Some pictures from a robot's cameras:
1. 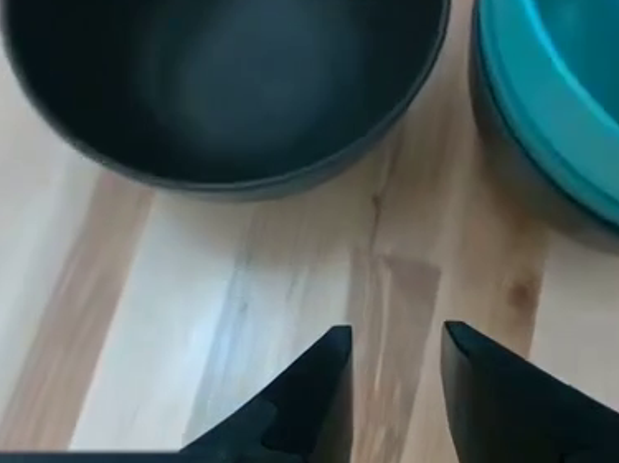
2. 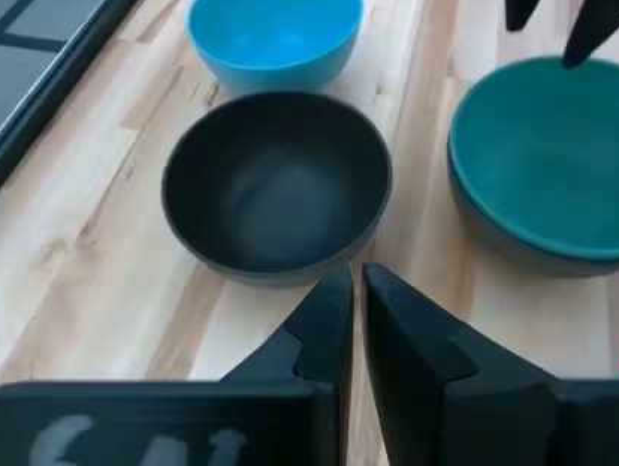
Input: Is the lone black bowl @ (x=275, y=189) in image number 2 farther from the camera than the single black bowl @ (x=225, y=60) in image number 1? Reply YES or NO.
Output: YES
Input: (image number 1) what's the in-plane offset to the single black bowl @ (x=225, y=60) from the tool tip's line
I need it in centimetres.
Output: Left 6.4 centimetres, up 5.6 centimetres
